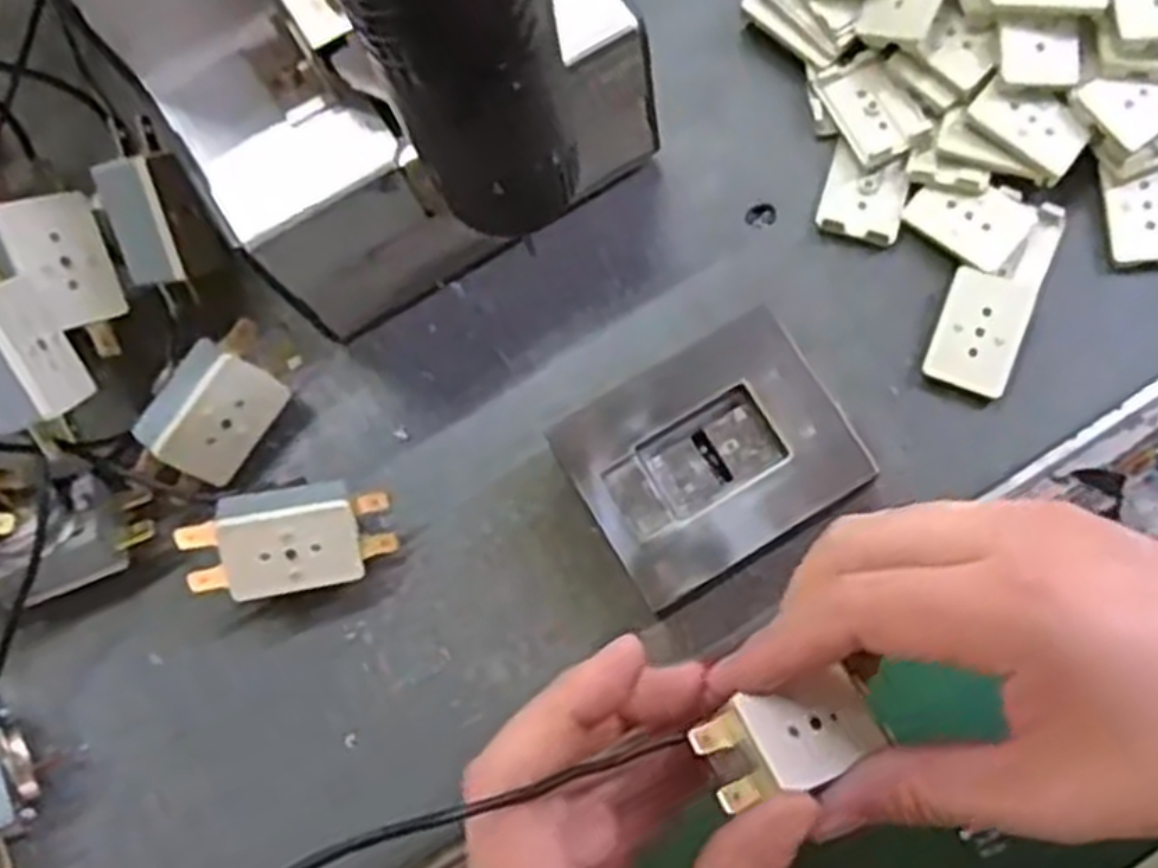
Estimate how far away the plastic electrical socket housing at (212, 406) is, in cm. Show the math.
Edge pixels: (252, 326), (157, 462)
True span: about 5.2 cm
Span in the image = sqrt((252 - 157)^2 + (462 - 326)^2) = 166 px
Focal length: about 1090 px
Depth = focal length * true span / span in the image = 1090 * 5.2 / 166 = 34.1 cm
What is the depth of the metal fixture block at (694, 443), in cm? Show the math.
Edge pixels: (598, 528), (823, 388)
True span: about 8.3 cm
Span in the image = sqrt((823 - 598)^2 + (528 - 388)^2) = 265 px
Depth = focal length * true span / span in the image = 1090 * 8.3 / 265 = 34.1 cm
